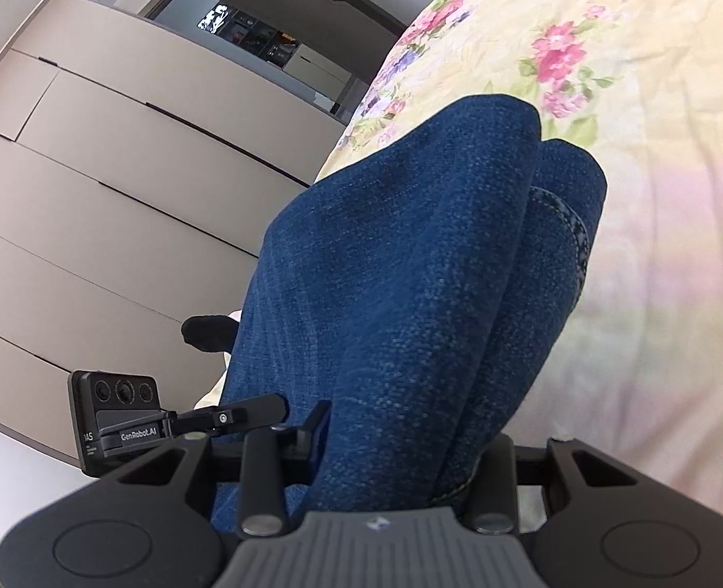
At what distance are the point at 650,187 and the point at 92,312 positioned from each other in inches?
79.41

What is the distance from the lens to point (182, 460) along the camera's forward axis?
76 millimetres

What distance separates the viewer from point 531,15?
0.509 meters

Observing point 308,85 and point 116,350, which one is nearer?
point 116,350

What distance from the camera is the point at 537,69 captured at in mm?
443

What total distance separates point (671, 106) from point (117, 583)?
44.7 cm

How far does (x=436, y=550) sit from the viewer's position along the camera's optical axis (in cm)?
4.9

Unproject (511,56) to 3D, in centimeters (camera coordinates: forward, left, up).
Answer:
(51.2, -23.3, 38.5)

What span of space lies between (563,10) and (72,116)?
6.606ft

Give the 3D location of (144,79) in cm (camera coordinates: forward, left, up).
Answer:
(150.8, 107.2, 106.8)

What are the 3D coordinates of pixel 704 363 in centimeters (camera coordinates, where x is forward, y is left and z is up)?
(17.9, -22.2, -4.1)

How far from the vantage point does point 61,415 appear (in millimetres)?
1492

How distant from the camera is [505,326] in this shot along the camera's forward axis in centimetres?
9.0

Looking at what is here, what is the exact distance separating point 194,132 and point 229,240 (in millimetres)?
576

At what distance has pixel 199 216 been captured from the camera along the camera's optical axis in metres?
1.744

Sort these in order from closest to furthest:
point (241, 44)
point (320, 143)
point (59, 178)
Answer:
point (59, 178)
point (320, 143)
point (241, 44)

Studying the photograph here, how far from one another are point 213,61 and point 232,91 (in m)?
0.213

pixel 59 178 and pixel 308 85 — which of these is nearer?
pixel 59 178

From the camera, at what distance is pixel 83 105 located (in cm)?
139.3

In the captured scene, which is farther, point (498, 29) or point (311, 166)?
point (311, 166)

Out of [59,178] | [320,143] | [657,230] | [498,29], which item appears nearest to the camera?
[657,230]

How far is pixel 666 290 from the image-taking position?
8.73 inches

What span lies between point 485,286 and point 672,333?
8.93 inches
